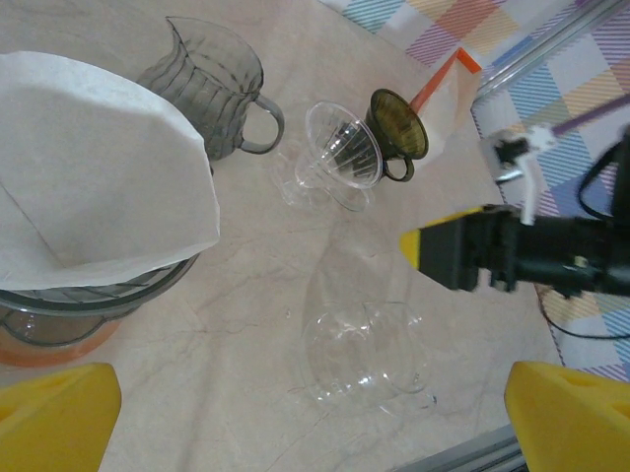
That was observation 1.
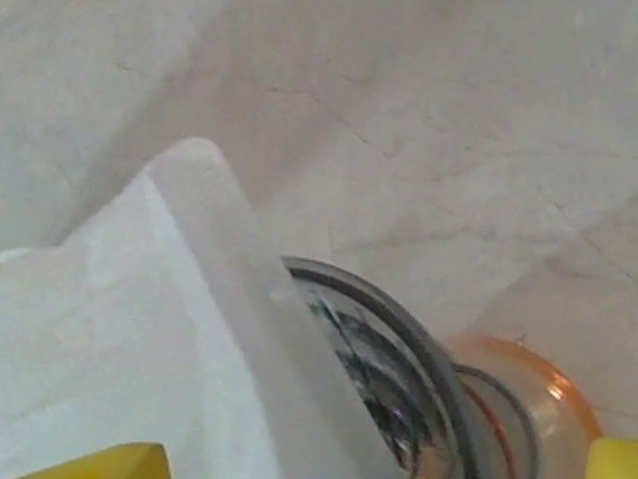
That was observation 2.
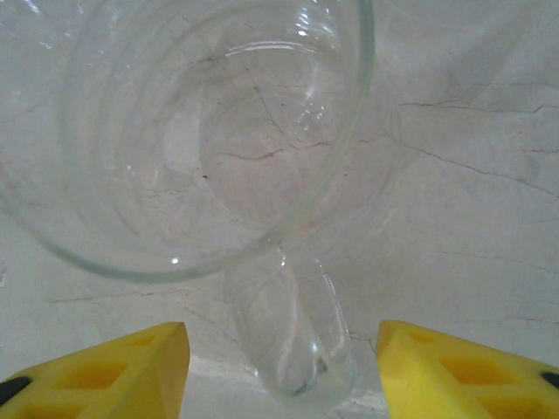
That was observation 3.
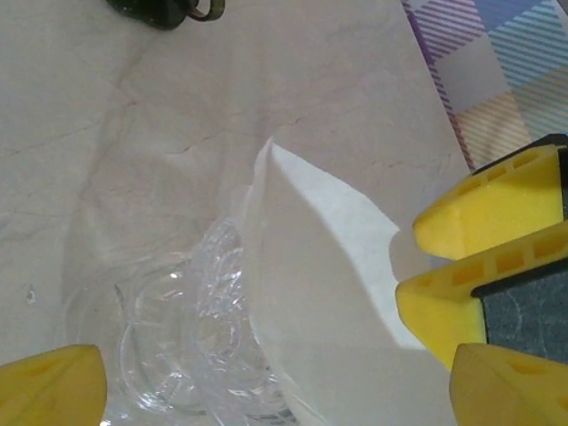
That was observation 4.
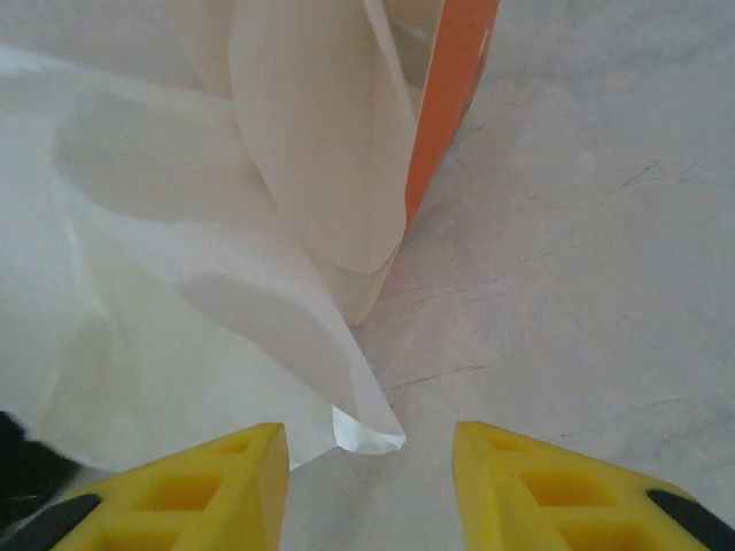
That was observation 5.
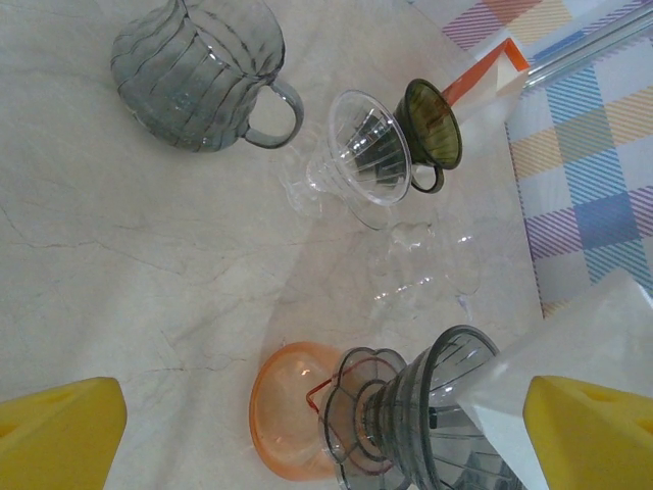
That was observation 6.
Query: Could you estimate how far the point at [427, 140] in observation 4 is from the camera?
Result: 63.3 cm.
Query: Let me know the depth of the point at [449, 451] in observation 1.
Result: 44.8 cm.
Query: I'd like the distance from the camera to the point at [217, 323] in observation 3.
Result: 15.7 cm.
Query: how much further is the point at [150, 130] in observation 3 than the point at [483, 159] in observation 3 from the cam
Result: 3.1 cm.
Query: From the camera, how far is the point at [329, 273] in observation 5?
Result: 17.9 cm.
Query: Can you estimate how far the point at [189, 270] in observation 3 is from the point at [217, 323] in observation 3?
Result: 2.8 cm.
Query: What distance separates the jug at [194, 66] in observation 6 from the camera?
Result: 25.1 cm.
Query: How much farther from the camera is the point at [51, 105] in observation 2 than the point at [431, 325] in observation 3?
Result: 33.7 cm.
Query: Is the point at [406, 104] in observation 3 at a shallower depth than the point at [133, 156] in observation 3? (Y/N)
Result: Y.
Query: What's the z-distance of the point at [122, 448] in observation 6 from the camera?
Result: 24.1 cm.
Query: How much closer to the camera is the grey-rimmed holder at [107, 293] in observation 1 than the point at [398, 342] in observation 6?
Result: 29.8 cm.
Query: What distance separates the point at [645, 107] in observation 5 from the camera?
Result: 20.6 cm.
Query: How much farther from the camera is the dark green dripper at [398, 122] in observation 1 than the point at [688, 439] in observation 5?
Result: 34.7 cm.
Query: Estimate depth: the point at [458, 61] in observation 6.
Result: 74.1 cm.
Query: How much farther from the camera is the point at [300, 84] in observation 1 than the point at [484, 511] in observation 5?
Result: 46.6 cm.
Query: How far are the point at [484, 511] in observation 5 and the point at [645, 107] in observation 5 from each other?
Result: 20.9 cm.
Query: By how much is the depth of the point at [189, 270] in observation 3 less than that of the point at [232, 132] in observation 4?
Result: 25.9 cm.
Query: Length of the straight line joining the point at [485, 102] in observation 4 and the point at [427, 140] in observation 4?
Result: 14.1 cm.
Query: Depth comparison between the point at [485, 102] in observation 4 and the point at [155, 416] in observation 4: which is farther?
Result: The point at [485, 102] in observation 4.
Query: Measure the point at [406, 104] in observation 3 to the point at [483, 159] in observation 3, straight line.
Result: 3.7 cm.
